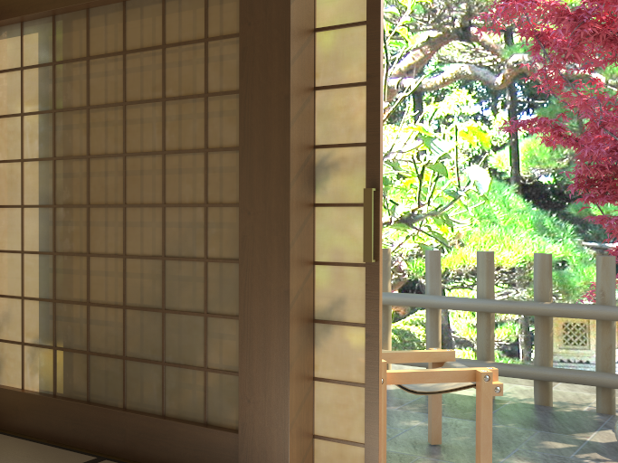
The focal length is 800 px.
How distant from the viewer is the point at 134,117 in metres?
3.85

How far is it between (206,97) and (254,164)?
47cm

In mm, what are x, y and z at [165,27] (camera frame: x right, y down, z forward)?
(-677, -961, 3740)

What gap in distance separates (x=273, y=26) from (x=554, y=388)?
173 inches

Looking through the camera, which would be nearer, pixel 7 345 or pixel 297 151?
pixel 297 151

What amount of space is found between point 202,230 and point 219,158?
337 mm

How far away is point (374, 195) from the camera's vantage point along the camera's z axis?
10.8 ft

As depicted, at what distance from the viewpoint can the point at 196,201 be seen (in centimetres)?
366

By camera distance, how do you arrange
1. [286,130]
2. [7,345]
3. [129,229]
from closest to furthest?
[286,130]
[129,229]
[7,345]

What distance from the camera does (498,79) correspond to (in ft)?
29.5

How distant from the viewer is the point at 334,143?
3.41 metres

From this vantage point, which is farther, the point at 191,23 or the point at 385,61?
the point at 385,61

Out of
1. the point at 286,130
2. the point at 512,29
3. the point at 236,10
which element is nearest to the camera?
the point at 286,130

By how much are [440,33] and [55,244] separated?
6150mm

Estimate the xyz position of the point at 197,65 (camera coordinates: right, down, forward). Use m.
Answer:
(-0.51, -0.76, 3.64)

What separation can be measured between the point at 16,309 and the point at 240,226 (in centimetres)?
166

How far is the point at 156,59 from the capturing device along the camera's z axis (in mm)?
3774

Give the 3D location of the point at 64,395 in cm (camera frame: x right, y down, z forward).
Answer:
(-128, 86, 414)

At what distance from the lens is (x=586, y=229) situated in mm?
8747

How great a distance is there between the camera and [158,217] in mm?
3781

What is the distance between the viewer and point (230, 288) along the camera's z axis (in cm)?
357

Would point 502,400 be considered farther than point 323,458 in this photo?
Yes

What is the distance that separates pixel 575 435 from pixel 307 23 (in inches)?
117
